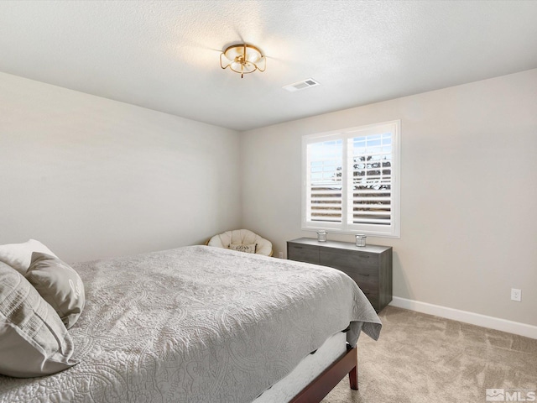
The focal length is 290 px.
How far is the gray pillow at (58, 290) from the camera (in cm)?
123.6
